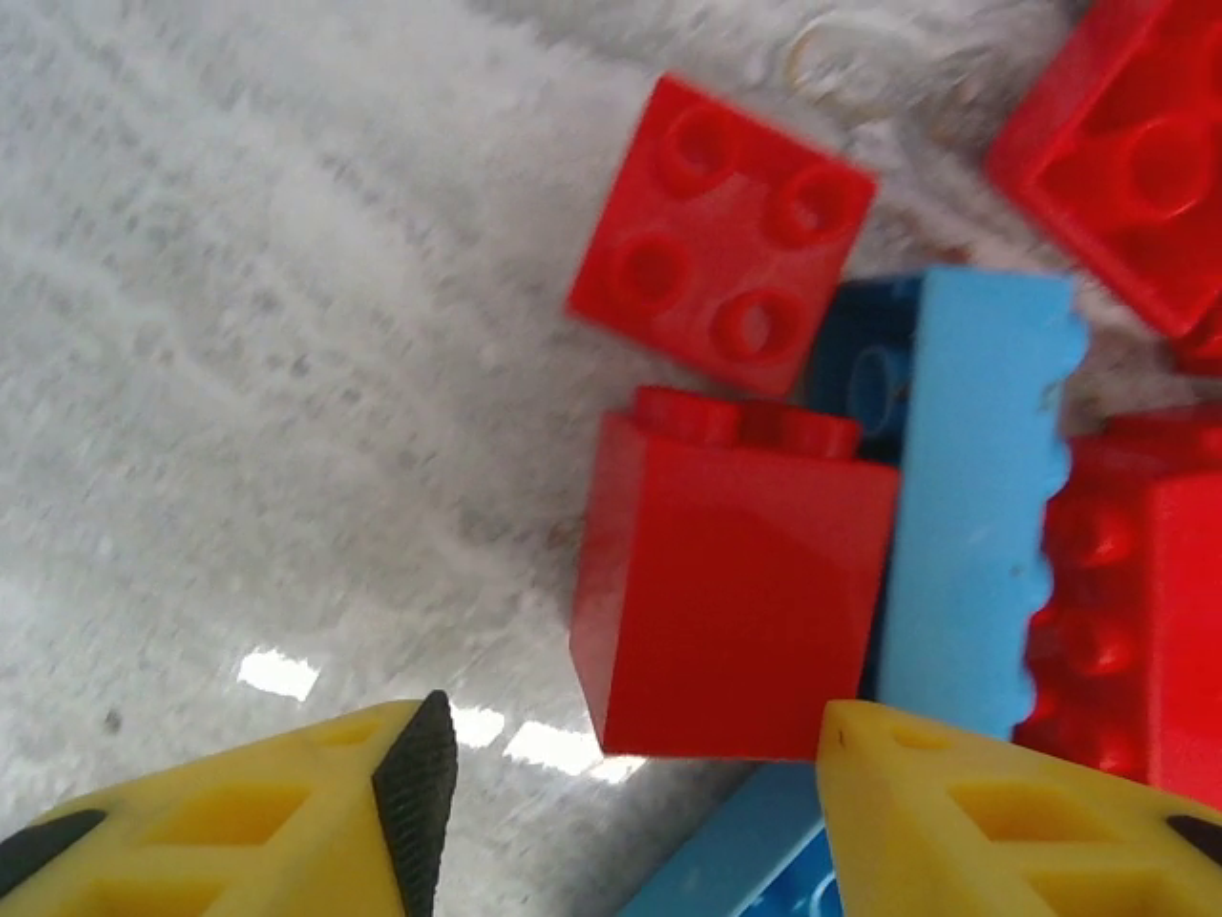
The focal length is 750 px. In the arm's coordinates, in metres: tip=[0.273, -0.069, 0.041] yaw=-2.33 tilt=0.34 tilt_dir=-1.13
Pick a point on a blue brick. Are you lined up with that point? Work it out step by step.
Blue brick: at (948, 362)
Going straight down, the gripper lands at: (630, 741)
Offset right in the image ≈ 0.037 m
Offset up in the image ≈ 0.046 m
Image right, in the arm's axes = (cos(yaw), sin(yaw)) = (cos(-2.33), sin(-2.33)) = (-0.688, -0.725)
Image up, in the arm's axes = (-sin(yaw), cos(yaw)) = (0.725, -0.688)
Move = offset right · image right + offset up · image up = 0.037 · (-0.688, -0.725) + 0.046 · (0.725, -0.688) = (0.008, -0.058) m
New position = tip + move = (0.273, -0.069) + (0.008, -0.058) = (0.281, -0.127) m
Length of the move = √(0.008² + (-0.058)²) = 0.059 m
Lined up (within 0.02 m)? 0.059 ≥ 0.02, so no
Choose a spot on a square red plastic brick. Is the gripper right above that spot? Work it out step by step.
Square red plastic brick: at (1110, 153)
Going straight down, the gripper lands at: (630, 741)
Offset right in the image ≈ 0.061 m
Offset up in the image ≈ 0.073 m
Image right, in the arm's axes = (cos(yaw), sin(yaw)) = (cos(-2.33), sin(-2.33)) = (-0.688, -0.725)
Image up, in the arm's axes = (-sin(yaw), cos(yaw)) = (0.725, -0.688)
Move = offset right · image right + offset up · image up = 0.061 · (-0.688, -0.725) + 0.073 · (0.725, -0.688) = (0.011, -0.094) m
New position = tip + move = (0.273, -0.069) + (0.011, -0.094) = (0.284, -0.163) m
Length of the move = √(0.011² + (-0.094)²) = 0.095 m
Lined up (within 0.02 m)? 0.095 ≥ 0.02, so no
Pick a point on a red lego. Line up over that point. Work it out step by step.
Red lego: at (728, 230)
Going straight down, the gripper lands at: (630, 741)
Offset right in the image ≈ 0.013 m
Offset up in the image ≈ 0.063 m
Image right, in the arm's axes = (cos(yaw), sin(yaw)) = (cos(-2.33), sin(-2.33)) = (-0.688, -0.725)
Image up, in the arm's axes = (-sin(yaw), cos(yaw)) = (0.725, -0.688)
Move = offset right · image right + offset up · image up = 0.013 · (-0.688, -0.725) + 0.063 · (0.725, -0.688) = (0.037, -0.053) m
New position = tip + move = (0.273, -0.069) + (0.037, -0.053) = (0.310, -0.122) m
Length of the move = √(0.037² + (-0.053)²) = 0.065 m
Lined up before moving (within 0.02 m)? 0.065 ≥ 0.02, so no
